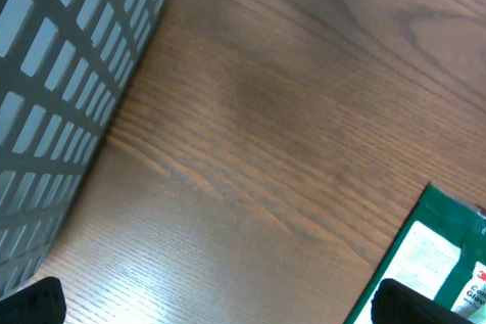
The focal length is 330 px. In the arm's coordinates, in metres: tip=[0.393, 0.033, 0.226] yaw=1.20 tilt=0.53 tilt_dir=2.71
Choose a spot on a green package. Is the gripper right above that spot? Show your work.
Green package: at (456, 257)
Spot straight below the gripper: (206, 231)
Gap right in the picture ≈ 0.246 m
Gap up in the picture ≈ -0.022 m
Picture right, in the arm's axes = (cos(yaw), sin(yaw)) = (cos(1.20), sin(1.20)) = (0.362, 0.932)
Picture up, in the arm's axes = (-sin(yaw), cos(yaw)) = (-0.932, 0.362)
Move = gap right × picture right + gap up × picture up = 0.246 × (0.362, 0.932) + (-0.022) × (-0.932, 0.362) = (0.110, 0.221) m
Goal = tip + move = (0.393, 0.033) + (0.110, 0.221) = (0.503, 0.254) m
Length of the move = √(0.110² + 0.221²) = 0.247 m
Lined up (within 0.02 m)? 0.247 ≥ 0.02, so no
